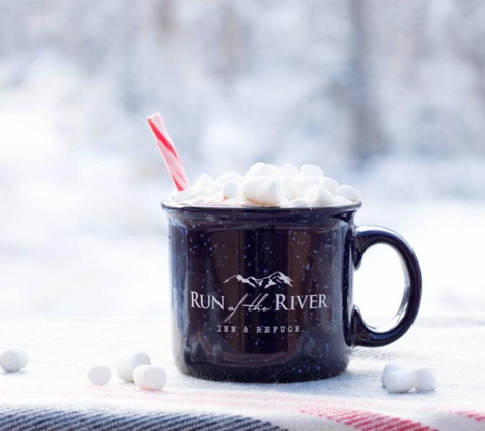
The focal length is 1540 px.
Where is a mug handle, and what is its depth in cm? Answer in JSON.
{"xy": [409, 288], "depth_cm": 79.1}
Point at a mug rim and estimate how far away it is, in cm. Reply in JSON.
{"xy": [259, 209], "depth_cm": 74.3}
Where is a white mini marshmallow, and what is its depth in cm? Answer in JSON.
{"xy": [149, 377], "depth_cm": 74.3}
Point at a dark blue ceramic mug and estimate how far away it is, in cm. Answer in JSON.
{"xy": [275, 292], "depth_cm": 74.8}
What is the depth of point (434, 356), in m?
0.823
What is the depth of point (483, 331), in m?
0.882
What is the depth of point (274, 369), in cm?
75.7
